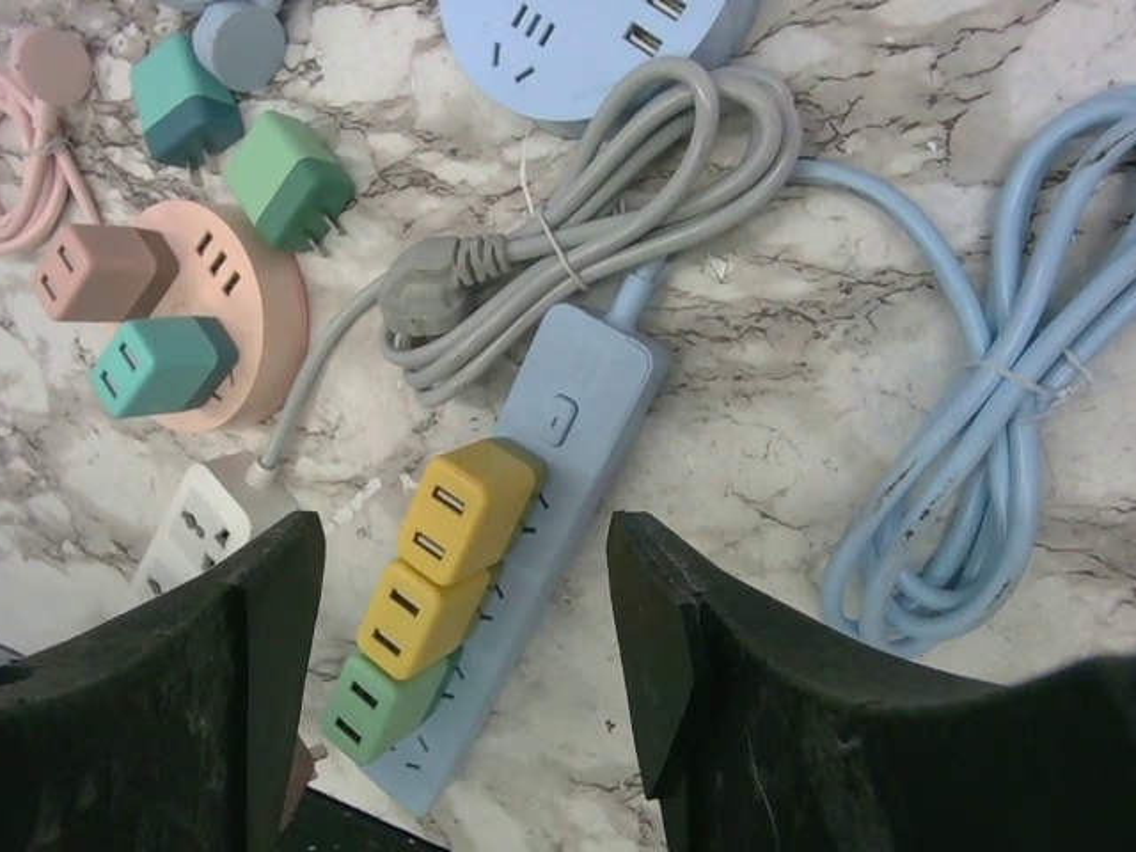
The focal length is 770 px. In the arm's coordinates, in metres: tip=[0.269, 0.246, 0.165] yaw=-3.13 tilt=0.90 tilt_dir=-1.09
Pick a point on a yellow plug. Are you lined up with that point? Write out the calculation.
Yellow plug: at (483, 480)
Going straight down, the gripper lands at: (686, 441)
Gap right in the image ≈ -0.045 m
Gap up in the image ≈ -0.007 m
Image right, in the arm's axes = (cos(yaw), sin(yaw)) = (cos(-3.13), sin(-3.13)) = (-1.000, -0.012)
Image up, in the arm's axes = (-sin(yaw), cos(yaw)) = (0.012, -1.000)
Move = gap right * image right + gap up * image up = -0.045 * (-1.000, -0.012) + (-0.007) * (0.012, -1.000) = (0.045, 0.008) m
Target = tip + move = (0.269, 0.246) + (0.045, 0.008) = (0.314, 0.254) m
Distance to move = sqrt(0.045^2 + 0.008^2) = 0.046 m
Lined up (within 0.02 m)? 0.046 >= 0.02, so no
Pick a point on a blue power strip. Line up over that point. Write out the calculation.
Blue power strip: at (593, 371)
Going straight down, the gripper lands at: (686, 441)
Gap right in the image ≈ -0.025 m
Gap up in the image ≈ 0.026 m
Image right, in the arm's axes = (cos(yaw), sin(yaw)) = (cos(-3.13), sin(-3.13)) = (-1.000, -0.012)
Image up, in the arm's axes = (-sin(yaw), cos(yaw)) = (0.012, -1.000)
Move = gap right * image right + gap up * image up = -0.025 * (-1.000, -0.012) + 0.026 * (0.012, -1.000) = (0.025, -0.026) m
Target = tip + move = (0.269, 0.246) + (0.025, -0.026) = (0.294, 0.220) m
Distance to move = sqrt(0.025^2 + (-0.026)^2) = 0.036 m
Lined up already (within 0.02 m)? 0.036 >= 0.02, so no
